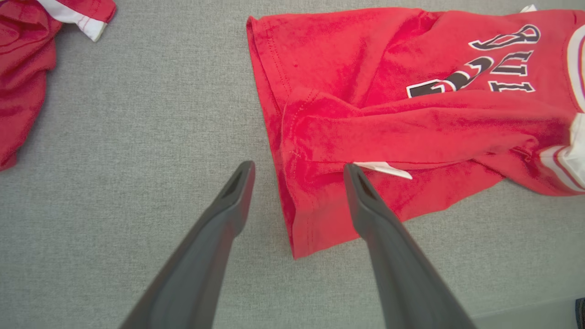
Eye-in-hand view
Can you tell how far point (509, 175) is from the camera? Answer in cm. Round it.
21 cm
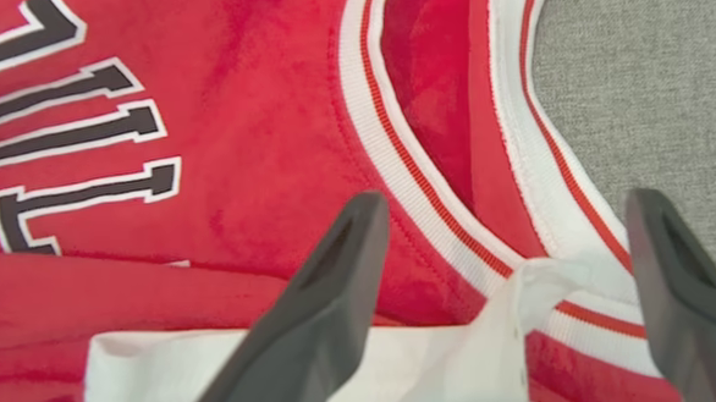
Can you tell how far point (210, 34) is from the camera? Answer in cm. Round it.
18 cm
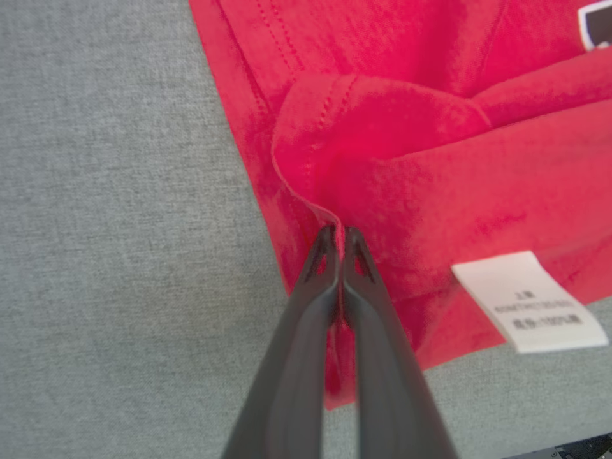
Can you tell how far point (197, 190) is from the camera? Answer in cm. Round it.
12 cm
